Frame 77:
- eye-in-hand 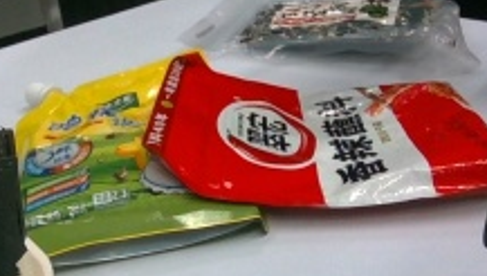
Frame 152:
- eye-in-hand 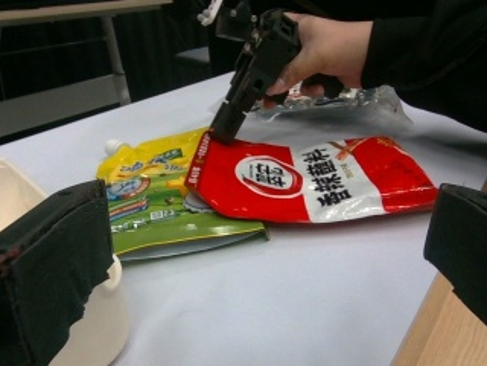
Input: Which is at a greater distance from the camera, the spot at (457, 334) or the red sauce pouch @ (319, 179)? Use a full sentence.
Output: Of the pair the spot at (457, 334) and the red sauce pouch @ (319, 179), the one farther out is the red sauce pouch @ (319, 179).
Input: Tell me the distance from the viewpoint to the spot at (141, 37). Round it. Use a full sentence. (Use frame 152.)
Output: Measured from the camera, the spot at (141, 37) is 85 in away.
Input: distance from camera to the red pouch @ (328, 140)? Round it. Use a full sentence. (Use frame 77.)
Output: The depth of the red pouch @ (328, 140) is 12 in.
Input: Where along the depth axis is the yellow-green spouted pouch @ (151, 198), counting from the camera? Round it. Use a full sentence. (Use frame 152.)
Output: The range from the camera to the yellow-green spouted pouch @ (151, 198) is 10 in.
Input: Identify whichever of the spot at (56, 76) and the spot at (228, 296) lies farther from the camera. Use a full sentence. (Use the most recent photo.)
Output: From the camera's viewpoint, the farther of the spot at (56, 76) and the spot at (228, 296) is the spot at (56, 76).
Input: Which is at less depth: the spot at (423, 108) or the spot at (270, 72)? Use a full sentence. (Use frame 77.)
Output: Between the spot at (423, 108) and the spot at (270, 72), the one closer to the camera is the spot at (423, 108).
